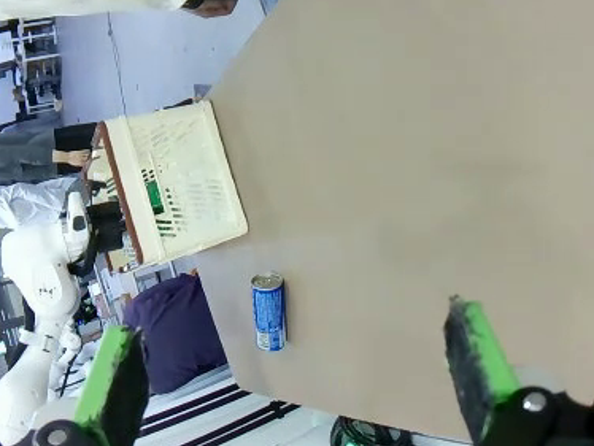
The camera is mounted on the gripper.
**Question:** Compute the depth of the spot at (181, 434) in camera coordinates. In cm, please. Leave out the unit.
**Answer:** 176.6

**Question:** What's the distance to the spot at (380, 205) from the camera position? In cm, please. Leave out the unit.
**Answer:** 65.9

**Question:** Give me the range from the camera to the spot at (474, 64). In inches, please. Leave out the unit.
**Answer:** 18.8

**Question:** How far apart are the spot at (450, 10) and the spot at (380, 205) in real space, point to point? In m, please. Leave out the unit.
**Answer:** 0.252

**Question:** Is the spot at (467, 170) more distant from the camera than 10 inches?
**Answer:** yep

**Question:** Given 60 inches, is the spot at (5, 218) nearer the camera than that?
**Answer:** nope

